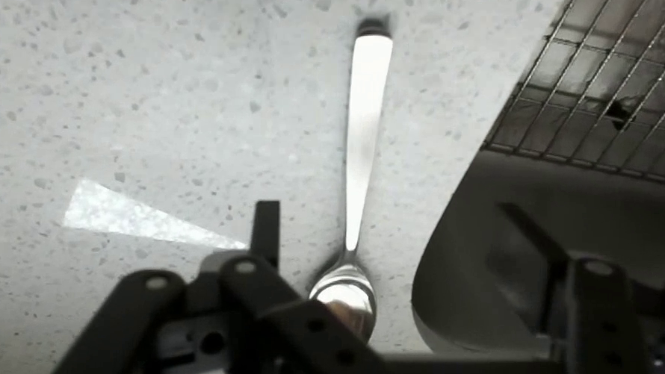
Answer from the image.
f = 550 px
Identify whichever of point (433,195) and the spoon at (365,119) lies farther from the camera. Point (433,195).
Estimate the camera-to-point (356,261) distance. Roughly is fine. 0.25 meters.
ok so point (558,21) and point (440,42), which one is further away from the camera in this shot Point (558,21).
